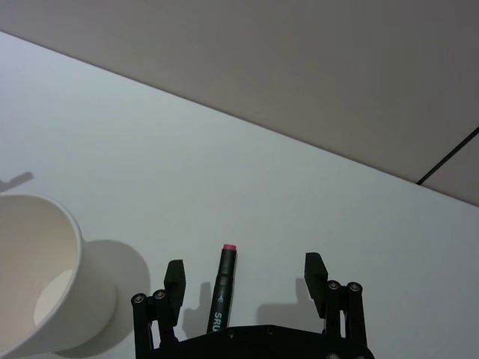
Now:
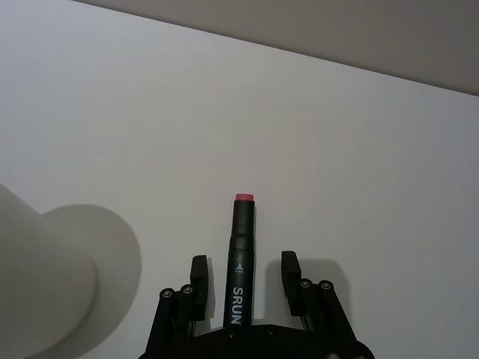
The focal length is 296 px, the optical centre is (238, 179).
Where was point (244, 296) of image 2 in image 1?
[222, 319]
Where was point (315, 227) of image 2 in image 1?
[277, 276]
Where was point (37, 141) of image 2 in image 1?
[80, 190]
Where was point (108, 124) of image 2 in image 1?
[135, 182]
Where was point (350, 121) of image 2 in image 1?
[311, 200]
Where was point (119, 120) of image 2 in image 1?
[143, 180]
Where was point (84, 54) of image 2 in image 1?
[122, 126]
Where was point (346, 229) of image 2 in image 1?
[299, 280]
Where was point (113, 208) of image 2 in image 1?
[132, 247]
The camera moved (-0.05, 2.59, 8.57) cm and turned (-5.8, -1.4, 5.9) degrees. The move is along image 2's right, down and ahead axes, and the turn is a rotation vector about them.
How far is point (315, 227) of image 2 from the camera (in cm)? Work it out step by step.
In image 1: (277, 276)
Lens distortion: small
Corrected for the turn = (277, 276) rotated by (5.8, 1.4, -5.9) degrees = (291, 239)
Parallax in x = 291 − 315 = -24 px
Pixels from centre = 291 − 238 = 53 px
Depth = (focal length × move right − pixels from centre × move ahead) / parallax = (296 × (-0.05) − 53 × 8.57) / (-24) = (-14.8 − 454.21) / (-24) = -469.01 / (-24) = 19.5 cm
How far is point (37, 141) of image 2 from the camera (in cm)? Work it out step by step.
In image 1: (80, 190)
Lens distortion: small
Corrected for the turn = (80, 190) rotated by (5.8, 1.4, -5.9) degrees = (90, 176)
Parallax in x = 90 − 37 = 53 px
Pixels from centre = 90 − 238 = -148 px
Depth = (focal length × move right − pixels from centre × move ahead) / parallax = (296 × (-0.05) − (-148) × 8.57) / 53 = (-14.8 − (-1268.36)) / 53 = 1253.56 / 53 = 23.7 cm
